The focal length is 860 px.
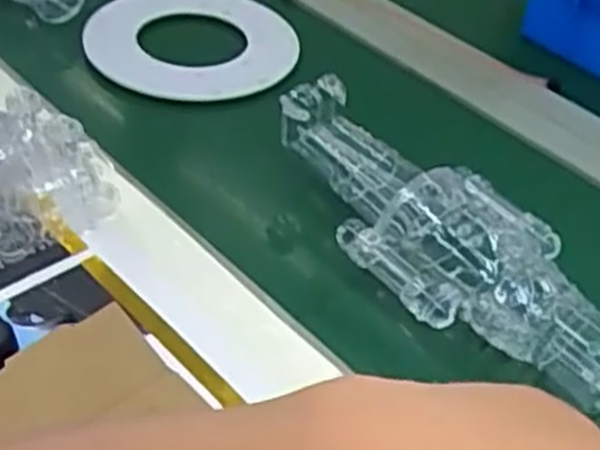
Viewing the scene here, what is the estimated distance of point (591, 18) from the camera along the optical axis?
77.0 cm

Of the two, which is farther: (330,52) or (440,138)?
(330,52)

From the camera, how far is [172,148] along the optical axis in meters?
0.78

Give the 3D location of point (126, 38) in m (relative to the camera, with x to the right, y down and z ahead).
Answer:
(-0.160, -0.172, 0.790)

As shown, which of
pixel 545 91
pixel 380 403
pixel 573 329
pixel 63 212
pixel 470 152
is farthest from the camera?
pixel 545 91

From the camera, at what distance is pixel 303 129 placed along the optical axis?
64.1 centimetres

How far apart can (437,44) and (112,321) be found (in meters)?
0.48

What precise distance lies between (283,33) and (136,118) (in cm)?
16.5

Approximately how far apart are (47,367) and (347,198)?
0.25 meters

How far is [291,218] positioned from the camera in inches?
30.73

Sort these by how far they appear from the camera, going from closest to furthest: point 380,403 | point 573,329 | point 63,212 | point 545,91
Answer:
point 380,403, point 573,329, point 63,212, point 545,91

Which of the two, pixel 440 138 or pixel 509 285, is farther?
pixel 440 138

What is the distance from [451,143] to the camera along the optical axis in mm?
703

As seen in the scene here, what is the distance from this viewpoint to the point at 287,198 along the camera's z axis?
76.6 centimetres

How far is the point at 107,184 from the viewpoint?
0.60m

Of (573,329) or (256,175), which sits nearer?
(573,329)

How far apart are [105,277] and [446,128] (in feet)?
1.04

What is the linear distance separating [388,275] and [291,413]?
289mm

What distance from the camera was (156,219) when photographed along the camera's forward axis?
0.60m

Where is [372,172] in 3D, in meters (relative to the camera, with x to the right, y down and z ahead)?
(0.052, -0.038, 0.620)

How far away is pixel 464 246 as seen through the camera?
0.56 meters

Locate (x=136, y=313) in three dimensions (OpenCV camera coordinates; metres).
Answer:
(-0.102, 0.055, 0.533)

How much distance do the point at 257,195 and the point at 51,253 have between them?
0.842 ft
